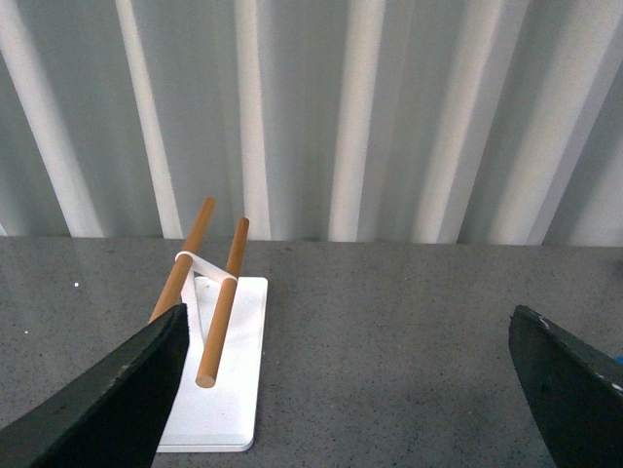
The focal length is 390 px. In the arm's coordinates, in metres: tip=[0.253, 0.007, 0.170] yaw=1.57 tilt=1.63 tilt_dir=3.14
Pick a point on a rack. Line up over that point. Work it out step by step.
Rack: pixel (229, 391)
Spot straight below the gripper: below the picture
Offset right in the picture ≈ -0.086 m
Offset up in the picture ≈ 0.214 m
Picture right, in the arm's axes = (cos(yaw), sin(yaw)) = (cos(1.57), sin(1.57)) = (0.001, 1.000)
Picture up, in the arm's axes = (-sin(yaw), cos(yaw)) = (-1.000, 0.001)
Move = offset right · picture right + offset up · picture up = -0.086 · (0.001, 1.000) + 0.214 · (-1.000, 0.001) = (-0.214, -0.086) m
New position = tip + move = (0.253, 0.007) + (-0.214, -0.086) = (0.039, -0.079) m
Distance to move = √((-0.214)² + (-0.086)²) = 0.231 m
Lined up to begin with (within 0.02 m)? 0.231 ≥ 0.02, so no
